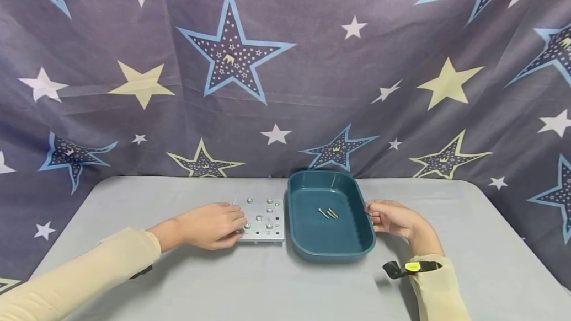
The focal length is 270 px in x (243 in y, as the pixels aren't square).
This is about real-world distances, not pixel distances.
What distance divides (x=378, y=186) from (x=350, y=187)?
0.120 m

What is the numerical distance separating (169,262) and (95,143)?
0.329 m

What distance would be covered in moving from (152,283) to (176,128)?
357mm

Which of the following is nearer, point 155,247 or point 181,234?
point 155,247

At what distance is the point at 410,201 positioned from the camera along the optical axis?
2.240ft

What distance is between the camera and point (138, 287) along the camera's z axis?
46.9cm

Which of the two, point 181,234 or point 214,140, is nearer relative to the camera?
point 181,234

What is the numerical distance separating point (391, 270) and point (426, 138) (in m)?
0.341

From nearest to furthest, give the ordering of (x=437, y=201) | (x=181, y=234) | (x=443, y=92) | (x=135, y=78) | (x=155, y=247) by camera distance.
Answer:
(x=155, y=247), (x=181, y=234), (x=135, y=78), (x=443, y=92), (x=437, y=201)

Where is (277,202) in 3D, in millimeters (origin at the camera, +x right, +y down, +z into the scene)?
(-18, 105, 606)

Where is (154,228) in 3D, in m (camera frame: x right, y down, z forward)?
(-0.215, 0.125, 0.431)

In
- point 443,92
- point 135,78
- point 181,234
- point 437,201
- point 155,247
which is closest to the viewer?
point 155,247

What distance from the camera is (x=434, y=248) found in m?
0.468

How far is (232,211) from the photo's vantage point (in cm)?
49.8

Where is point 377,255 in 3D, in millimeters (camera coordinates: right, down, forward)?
(191, 220, 556)

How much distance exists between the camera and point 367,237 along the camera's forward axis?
1.903 feet

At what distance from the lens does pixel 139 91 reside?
0.512m

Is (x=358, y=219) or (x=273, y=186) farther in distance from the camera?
(x=273, y=186)

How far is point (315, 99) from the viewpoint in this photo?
0.502 meters

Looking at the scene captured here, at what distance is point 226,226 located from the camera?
1.537ft

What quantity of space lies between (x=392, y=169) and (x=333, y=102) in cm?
31.6

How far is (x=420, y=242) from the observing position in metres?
0.483

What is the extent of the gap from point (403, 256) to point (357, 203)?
0.158m
